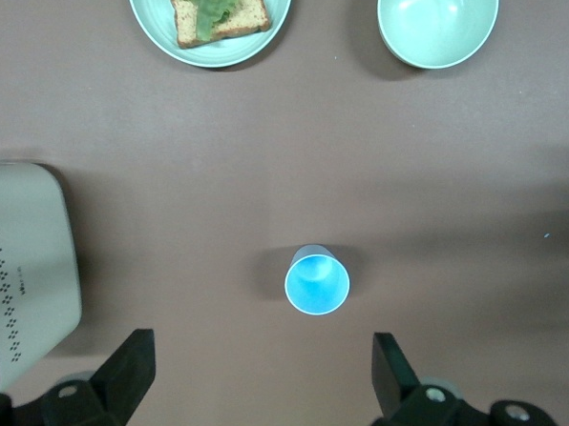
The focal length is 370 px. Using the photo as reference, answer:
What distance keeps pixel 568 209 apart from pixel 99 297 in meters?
0.68

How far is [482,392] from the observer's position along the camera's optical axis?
22.05 inches

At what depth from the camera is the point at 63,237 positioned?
48.4 cm

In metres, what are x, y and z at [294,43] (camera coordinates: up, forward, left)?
(0.218, 0.472, -0.013)

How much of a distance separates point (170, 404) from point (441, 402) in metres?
0.57

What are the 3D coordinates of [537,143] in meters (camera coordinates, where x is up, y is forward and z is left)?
(0.094, 0.490, -0.340)

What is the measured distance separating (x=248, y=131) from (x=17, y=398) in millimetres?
545

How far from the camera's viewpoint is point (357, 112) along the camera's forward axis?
19.16 inches

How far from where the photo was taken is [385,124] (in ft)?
1.60

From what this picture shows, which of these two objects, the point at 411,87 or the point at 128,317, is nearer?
the point at 411,87

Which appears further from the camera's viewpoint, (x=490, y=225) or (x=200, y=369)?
(x=200, y=369)

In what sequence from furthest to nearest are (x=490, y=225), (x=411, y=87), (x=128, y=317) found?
1. (x=128, y=317)
2. (x=490, y=225)
3. (x=411, y=87)

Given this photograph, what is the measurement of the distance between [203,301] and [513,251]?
448 millimetres

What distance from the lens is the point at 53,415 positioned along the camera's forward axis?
0.10 meters

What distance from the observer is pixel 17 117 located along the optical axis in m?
0.49

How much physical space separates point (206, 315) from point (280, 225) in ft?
0.57

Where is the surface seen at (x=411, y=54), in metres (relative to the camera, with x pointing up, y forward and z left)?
(0.194, 0.449, -0.156)

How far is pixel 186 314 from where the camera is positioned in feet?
1.78

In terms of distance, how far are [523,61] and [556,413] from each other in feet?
1.73

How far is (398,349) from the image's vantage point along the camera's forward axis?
0.14m

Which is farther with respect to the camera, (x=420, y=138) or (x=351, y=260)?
(x=351, y=260)

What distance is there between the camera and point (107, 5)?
0.47 m

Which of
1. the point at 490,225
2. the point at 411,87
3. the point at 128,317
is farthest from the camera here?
the point at 128,317
